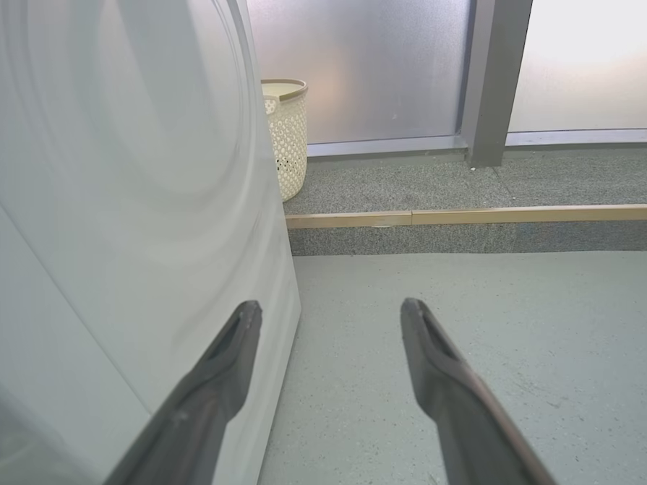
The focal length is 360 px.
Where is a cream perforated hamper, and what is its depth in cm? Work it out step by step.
Location: (285, 137)
Edges: (285, 79), (285, 201)
Span in the image = 201 - 79 = 122 px
Real span ~ 28.2 cm
Depth = focal length * real span / span in the image = 360 * 28.2 / 122 = 83.2 cm
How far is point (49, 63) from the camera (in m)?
0.162
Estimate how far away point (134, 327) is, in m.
0.227
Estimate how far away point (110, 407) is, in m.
0.205
